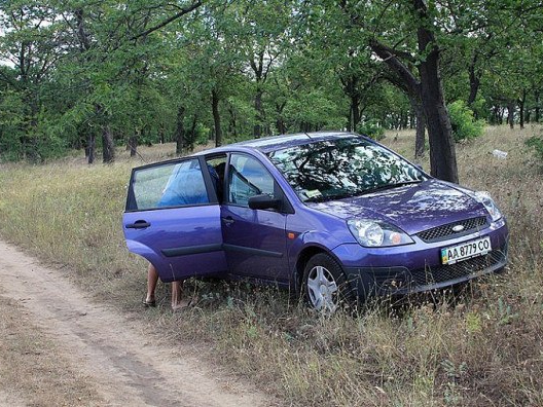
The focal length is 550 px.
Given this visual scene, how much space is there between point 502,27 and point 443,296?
441 cm

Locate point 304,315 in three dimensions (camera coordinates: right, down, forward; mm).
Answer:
(310, 1033, 5091)

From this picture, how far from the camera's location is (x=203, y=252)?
5.87 meters

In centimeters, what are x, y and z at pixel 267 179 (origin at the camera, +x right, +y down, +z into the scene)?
(-4, -25, 565)

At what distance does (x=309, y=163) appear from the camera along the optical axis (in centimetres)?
577

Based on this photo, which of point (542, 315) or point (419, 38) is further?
point (419, 38)

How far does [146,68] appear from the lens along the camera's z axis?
36.6 ft

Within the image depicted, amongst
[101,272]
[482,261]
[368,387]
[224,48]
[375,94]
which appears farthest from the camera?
[375,94]

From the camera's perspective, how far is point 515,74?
341 inches

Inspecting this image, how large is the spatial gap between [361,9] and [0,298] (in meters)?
5.99

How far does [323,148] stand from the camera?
6025 mm

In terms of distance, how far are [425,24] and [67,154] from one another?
4716 centimetres

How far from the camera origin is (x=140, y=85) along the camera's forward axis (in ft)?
38.9

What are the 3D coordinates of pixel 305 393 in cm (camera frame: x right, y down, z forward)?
(24, 131, 379)

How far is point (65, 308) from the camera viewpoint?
681cm

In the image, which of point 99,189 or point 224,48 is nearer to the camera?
point 224,48

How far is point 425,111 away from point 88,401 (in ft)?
22.3

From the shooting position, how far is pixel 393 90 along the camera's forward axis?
3164 centimetres

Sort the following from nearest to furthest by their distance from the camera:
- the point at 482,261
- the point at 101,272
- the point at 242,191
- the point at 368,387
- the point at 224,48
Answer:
the point at 368,387
the point at 482,261
the point at 242,191
the point at 101,272
the point at 224,48

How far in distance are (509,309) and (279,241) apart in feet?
7.02

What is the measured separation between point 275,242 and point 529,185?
5816 millimetres

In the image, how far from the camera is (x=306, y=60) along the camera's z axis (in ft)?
28.3
